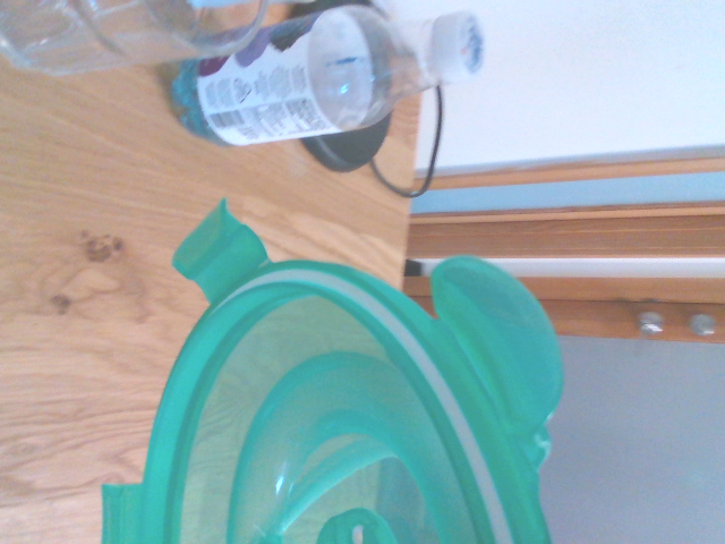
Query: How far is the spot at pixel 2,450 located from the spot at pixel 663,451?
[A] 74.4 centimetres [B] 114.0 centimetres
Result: [B] 114.0 centimetres
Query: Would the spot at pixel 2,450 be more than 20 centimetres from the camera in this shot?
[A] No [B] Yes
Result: [B] Yes
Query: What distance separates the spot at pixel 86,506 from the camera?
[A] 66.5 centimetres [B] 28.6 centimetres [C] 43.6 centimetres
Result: [C] 43.6 centimetres
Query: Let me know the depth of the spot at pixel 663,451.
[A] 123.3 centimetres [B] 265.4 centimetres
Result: [A] 123.3 centimetres
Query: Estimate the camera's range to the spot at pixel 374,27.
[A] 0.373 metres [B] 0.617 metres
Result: [A] 0.373 metres
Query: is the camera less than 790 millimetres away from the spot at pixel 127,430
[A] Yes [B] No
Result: [A] Yes
